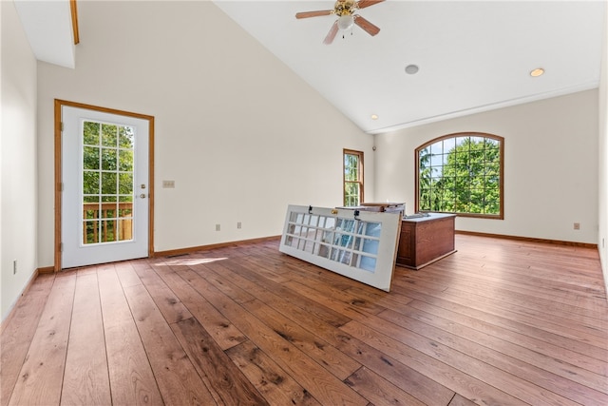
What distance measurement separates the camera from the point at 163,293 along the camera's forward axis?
8.07ft

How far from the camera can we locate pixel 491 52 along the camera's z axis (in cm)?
384

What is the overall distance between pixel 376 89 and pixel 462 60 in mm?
1518

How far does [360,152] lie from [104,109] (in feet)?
17.5

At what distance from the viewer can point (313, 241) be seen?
3.45 metres

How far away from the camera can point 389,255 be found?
252cm

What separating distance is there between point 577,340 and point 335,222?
2106mm

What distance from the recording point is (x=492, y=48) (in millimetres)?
3775

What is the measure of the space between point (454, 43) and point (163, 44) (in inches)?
164

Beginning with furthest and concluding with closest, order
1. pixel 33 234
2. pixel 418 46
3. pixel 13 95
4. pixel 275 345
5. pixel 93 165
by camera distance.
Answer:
pixel 418 46, pixel 93 165, pixel 33 234, pixel 13 95, pixel 275 345

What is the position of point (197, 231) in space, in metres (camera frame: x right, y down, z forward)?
(-1.66, 0.44, 4.14)

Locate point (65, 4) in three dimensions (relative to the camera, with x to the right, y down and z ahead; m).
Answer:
(-1.94, -1.61, 2.16)

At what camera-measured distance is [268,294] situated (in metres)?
2.43

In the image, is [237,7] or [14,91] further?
[237,7]

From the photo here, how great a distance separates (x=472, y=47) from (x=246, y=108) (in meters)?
3.59

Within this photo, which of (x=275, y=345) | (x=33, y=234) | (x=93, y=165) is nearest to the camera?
(x=275, y=345)

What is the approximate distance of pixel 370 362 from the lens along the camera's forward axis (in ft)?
4.78

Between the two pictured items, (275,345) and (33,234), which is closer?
(275,345)

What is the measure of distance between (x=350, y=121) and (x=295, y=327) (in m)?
5.67

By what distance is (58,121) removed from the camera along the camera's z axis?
3078mm

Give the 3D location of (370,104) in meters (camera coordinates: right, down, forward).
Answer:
(1.42, -2.13, 5.74)

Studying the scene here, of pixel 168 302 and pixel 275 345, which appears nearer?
pixel 275 345

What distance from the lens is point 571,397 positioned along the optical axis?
1.20 m
